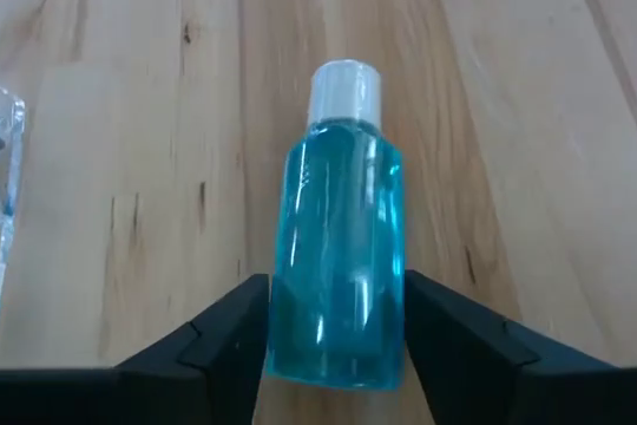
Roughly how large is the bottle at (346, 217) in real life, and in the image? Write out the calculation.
Physical size ≈ 8.5 cm
Endpoints: (332, 388), (360, 62)
Size in pixels = √((360 − 332)² + (388 − 62)²) = 327 px
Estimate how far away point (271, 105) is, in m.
0.135
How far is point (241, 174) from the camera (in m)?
0.130
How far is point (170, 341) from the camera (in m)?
0.066
